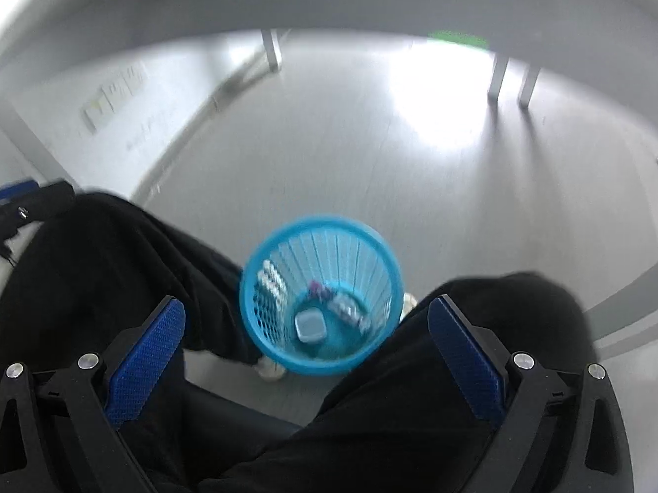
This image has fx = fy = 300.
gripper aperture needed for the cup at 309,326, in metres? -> 0.065
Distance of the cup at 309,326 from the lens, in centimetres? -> 62.3
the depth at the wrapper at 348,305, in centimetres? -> 65.3
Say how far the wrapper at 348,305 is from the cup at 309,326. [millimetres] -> 98
